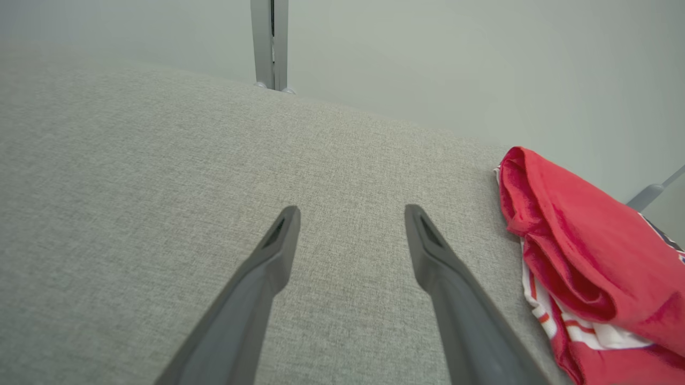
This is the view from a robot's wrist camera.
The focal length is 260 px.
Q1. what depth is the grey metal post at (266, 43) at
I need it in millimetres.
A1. approximately 575 millimetres

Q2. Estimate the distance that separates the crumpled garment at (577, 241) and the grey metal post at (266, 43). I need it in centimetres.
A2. approximately 63.0 centimetres

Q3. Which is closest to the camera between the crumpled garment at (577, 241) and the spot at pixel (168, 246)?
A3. the spot at pixel (168, 246)

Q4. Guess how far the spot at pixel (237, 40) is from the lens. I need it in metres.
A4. approximately 0.582 metres

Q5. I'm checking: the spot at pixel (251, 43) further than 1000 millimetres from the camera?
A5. no

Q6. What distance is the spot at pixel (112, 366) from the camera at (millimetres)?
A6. approximately 110 millimetres

